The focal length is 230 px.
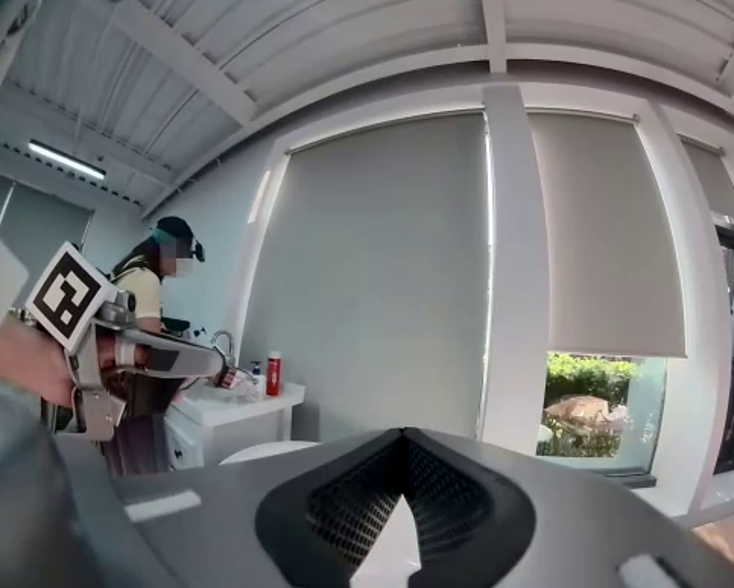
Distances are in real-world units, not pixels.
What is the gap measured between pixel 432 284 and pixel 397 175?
0.709 meters

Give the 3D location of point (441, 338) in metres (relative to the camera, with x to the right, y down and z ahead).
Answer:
(0.324, 0.192, 0.954)

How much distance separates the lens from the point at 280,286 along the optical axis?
57.31 inches

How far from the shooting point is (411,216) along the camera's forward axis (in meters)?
1.165

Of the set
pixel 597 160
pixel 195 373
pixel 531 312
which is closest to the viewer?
pixel 195 373

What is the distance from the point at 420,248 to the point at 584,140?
1156 mm

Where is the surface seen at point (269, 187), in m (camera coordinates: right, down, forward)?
(-0.761, -0.820, 1.693)

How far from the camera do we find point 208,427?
2.057 feet

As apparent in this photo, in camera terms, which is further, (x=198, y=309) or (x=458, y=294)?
(x=198, y=309)

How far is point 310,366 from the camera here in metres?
1.217

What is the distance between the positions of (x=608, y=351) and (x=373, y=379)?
1.068 metres

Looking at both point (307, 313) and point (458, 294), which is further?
point (307, 313)

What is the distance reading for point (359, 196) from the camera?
1.352m

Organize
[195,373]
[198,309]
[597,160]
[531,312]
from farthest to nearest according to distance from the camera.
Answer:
[198,309]
[597,160]
[531,312]
[195,373]

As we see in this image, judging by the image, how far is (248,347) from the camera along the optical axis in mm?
1475

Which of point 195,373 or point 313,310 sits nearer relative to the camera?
point 195,373

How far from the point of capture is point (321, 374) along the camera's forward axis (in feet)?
3.860

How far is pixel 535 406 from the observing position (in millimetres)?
592

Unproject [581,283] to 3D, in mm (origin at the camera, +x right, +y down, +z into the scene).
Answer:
(897, -68, 724)

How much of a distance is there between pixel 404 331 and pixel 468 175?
88.8cm

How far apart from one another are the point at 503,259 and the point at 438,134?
976 millimetres

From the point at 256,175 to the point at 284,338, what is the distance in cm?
131.5

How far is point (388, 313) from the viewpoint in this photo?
109.0 centimetres
